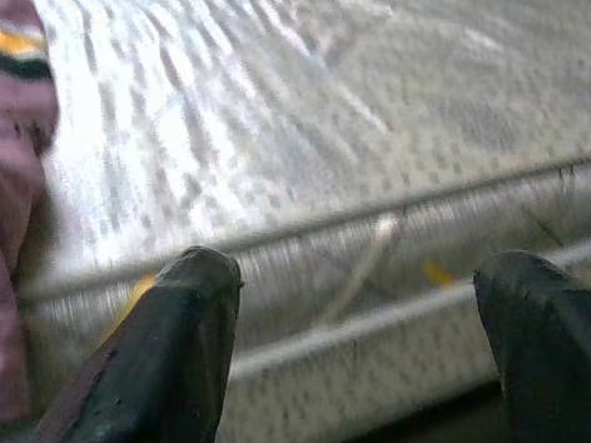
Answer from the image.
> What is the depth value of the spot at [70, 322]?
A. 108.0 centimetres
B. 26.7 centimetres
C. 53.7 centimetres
B
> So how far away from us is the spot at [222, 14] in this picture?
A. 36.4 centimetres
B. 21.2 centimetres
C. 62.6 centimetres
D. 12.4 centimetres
C
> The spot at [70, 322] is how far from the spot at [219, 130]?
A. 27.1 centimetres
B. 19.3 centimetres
B
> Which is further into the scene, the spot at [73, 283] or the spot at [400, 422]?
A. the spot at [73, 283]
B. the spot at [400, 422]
B
